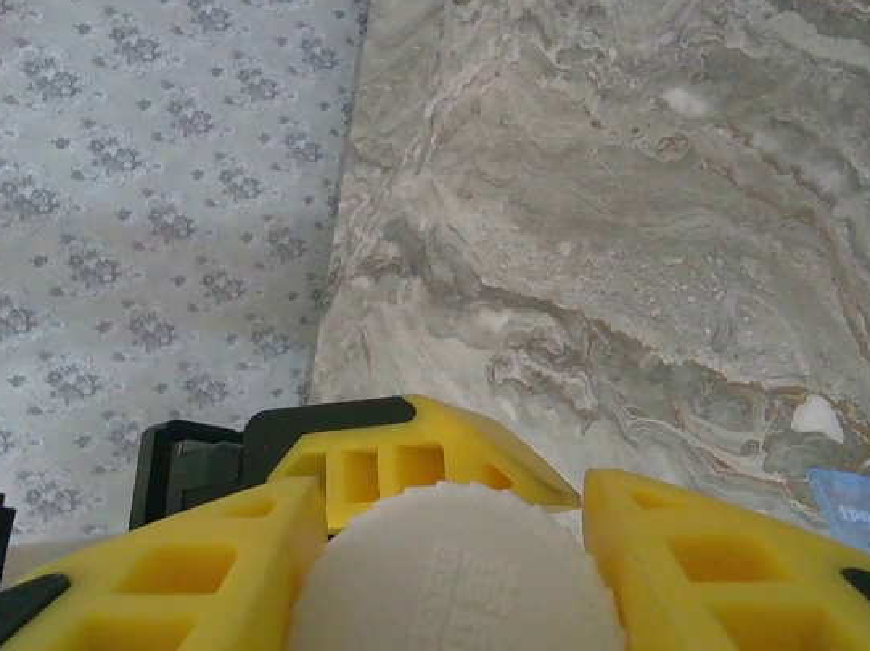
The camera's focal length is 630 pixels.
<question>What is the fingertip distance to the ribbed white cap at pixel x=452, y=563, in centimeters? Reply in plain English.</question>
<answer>The ribbed white cap at pixel x=452, y=563 sits 2.1 centimeters from the gripper's fingertips.</answer>
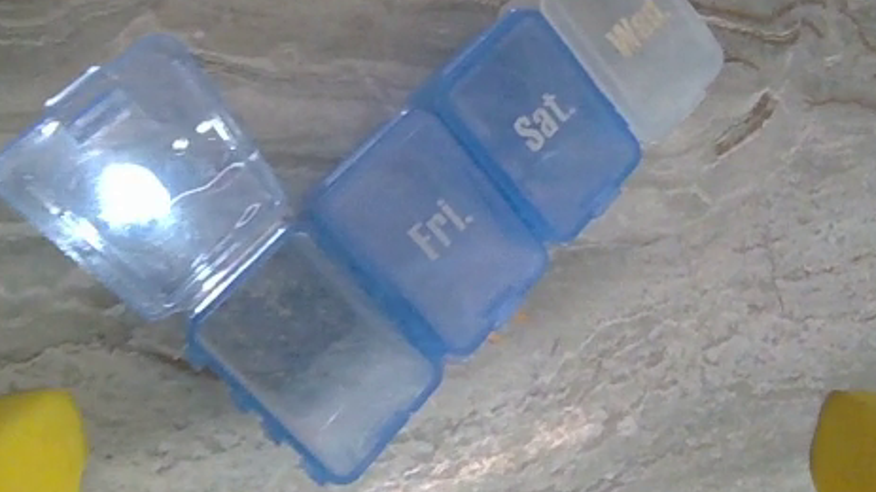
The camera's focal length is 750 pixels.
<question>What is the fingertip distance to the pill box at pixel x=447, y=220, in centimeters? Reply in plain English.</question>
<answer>The pill box at pixel x=447, y=220 sits 4.4 centimeters from the gripper's fingertips.</answer>
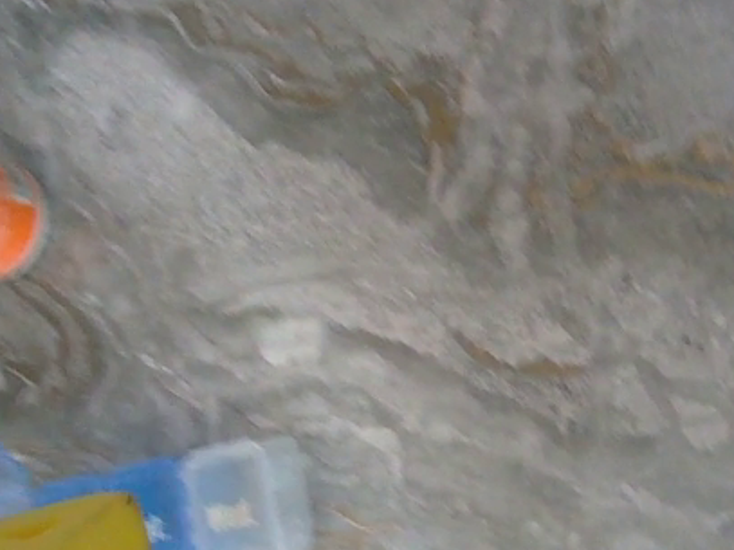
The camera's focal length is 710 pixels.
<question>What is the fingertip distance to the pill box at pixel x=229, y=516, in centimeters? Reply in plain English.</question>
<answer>The pill box at pixel x=229, y=516 sits 13.2 centimeters from the gripper's fingertips.</answer>
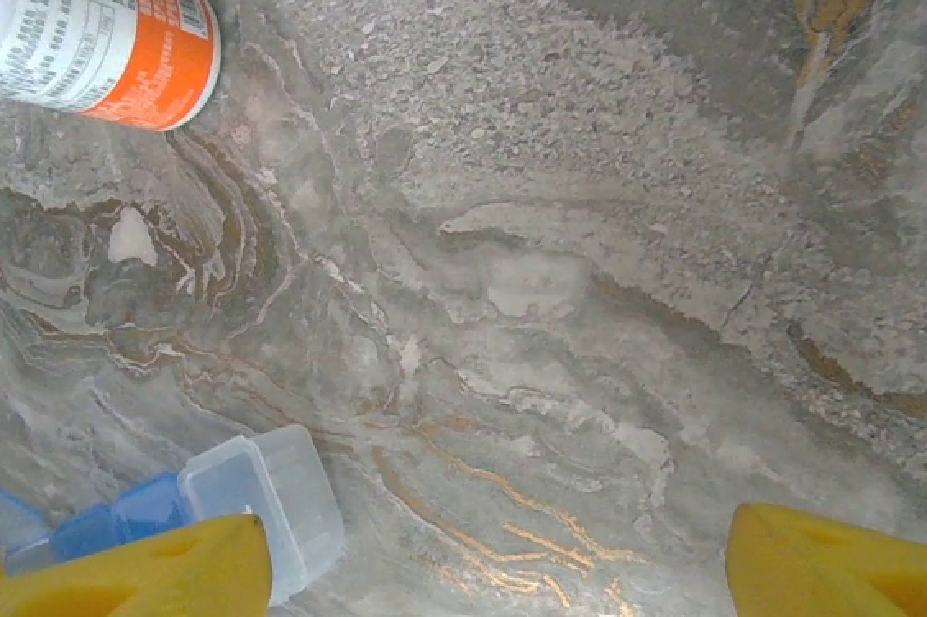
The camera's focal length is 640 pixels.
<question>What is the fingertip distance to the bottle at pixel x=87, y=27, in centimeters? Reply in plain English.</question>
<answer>The bottle at pixel x=87, y=27 sits 14.3 centimeters from the gripper's fingertips.</answer>
